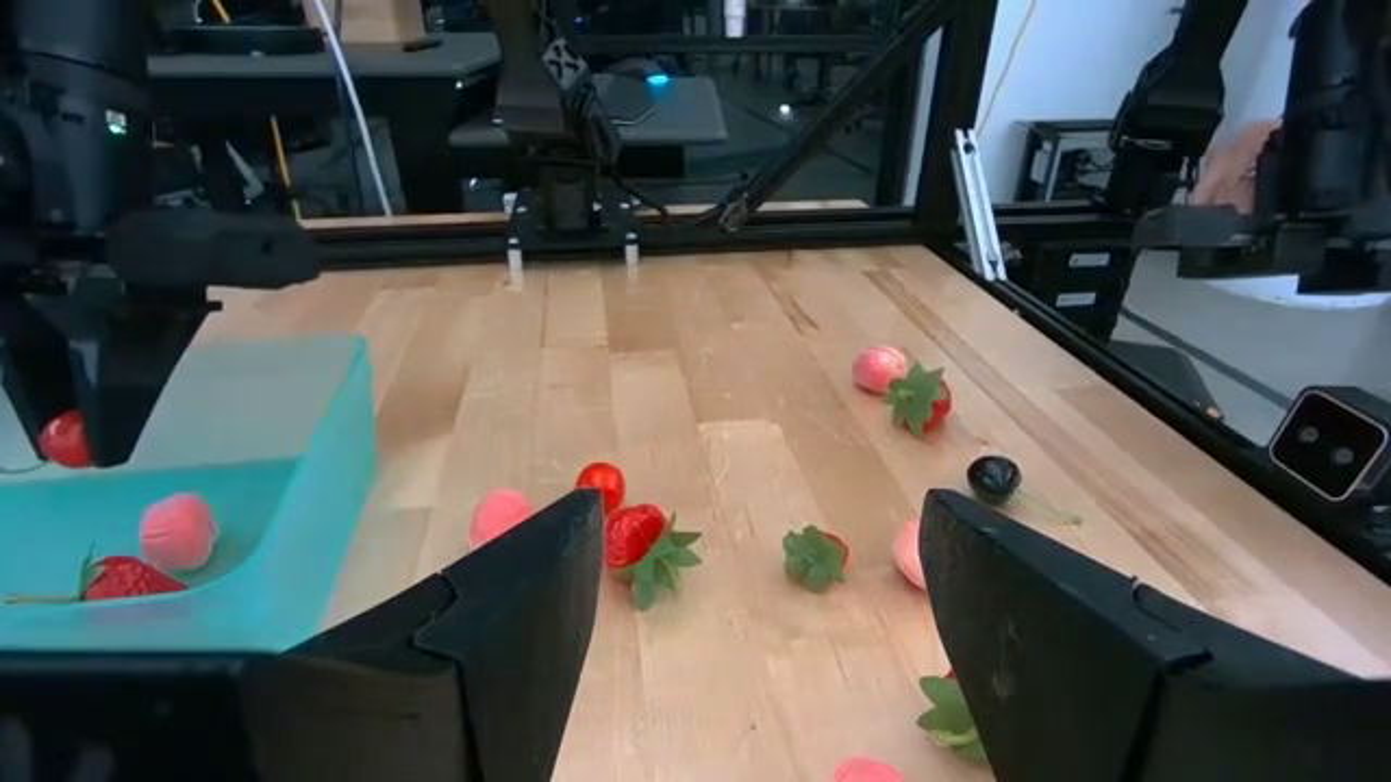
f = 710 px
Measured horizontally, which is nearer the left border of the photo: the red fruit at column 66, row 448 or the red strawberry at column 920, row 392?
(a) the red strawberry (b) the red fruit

b

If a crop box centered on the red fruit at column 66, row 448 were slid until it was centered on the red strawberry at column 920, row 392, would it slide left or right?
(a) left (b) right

b

